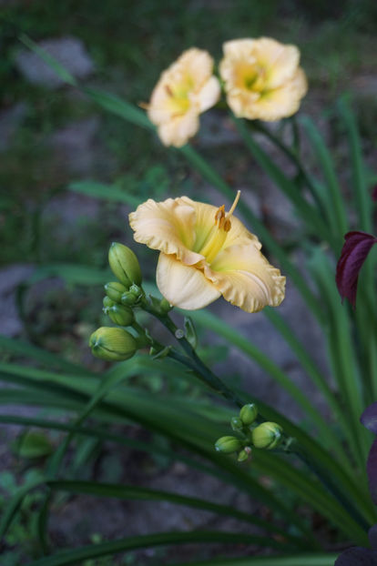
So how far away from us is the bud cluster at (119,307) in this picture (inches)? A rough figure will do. 17 in
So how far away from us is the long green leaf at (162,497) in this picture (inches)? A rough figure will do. 24 in
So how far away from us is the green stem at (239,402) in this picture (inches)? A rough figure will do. 18 in
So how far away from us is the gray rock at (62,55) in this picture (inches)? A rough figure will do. 67 in
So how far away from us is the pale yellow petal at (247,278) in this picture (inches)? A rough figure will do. 18 in
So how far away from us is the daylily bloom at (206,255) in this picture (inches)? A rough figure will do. 19 in
